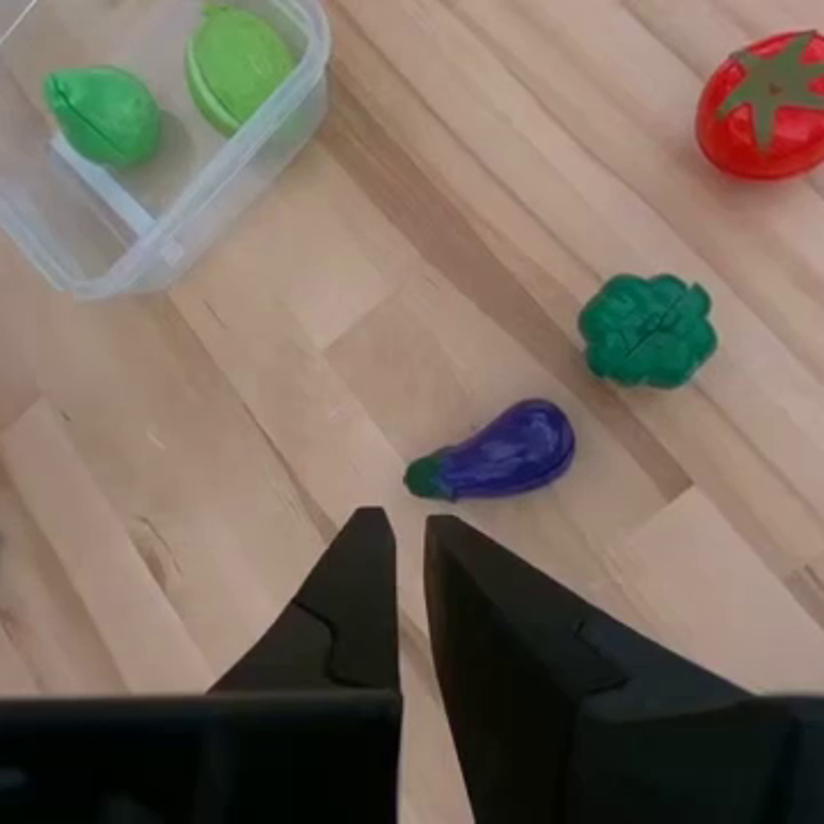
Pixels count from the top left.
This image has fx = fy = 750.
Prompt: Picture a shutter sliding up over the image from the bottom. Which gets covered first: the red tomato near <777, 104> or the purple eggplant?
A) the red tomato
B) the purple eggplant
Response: B

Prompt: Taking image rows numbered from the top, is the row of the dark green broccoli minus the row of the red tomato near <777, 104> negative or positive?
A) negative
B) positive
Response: B

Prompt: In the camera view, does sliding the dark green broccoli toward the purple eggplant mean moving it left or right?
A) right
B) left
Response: B

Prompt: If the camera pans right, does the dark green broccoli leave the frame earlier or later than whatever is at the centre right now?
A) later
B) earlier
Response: A

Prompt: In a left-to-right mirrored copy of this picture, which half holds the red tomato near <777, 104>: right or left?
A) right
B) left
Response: B

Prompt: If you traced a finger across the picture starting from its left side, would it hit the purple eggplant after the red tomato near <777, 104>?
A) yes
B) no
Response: B

